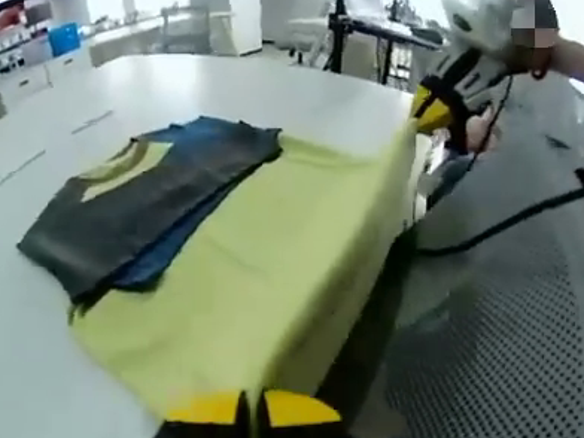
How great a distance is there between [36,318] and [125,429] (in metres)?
0.142

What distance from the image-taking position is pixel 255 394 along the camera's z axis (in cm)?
11.2

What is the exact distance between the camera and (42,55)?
1807 mm

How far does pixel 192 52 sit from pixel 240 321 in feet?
9.764

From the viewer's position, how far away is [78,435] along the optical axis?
0.137 meters

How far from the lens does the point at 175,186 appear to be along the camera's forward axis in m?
0.337

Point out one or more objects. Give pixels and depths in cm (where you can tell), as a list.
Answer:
- grey perforated mat (507, 356)
- black cable (507, 224)
- pale yellow template sheet (268, 267): 26.0 cm

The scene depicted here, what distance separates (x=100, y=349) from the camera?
189 mm

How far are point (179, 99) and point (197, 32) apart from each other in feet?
8.218

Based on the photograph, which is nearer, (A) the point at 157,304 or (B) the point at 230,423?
(B) the point at 230,423

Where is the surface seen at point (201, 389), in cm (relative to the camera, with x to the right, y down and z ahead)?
(-5.7, 11.0, 17.6)

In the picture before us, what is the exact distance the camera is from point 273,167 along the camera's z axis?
1.236 ft

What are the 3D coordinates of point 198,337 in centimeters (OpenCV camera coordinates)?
(-6.6, 8.4, 20.7)

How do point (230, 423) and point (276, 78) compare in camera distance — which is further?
point (276, 78)

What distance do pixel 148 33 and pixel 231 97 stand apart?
2.875m

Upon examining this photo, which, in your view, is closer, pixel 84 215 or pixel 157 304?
pixel 157 304

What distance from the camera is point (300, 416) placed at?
0.087 metres

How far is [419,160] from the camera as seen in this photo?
42.2 cm
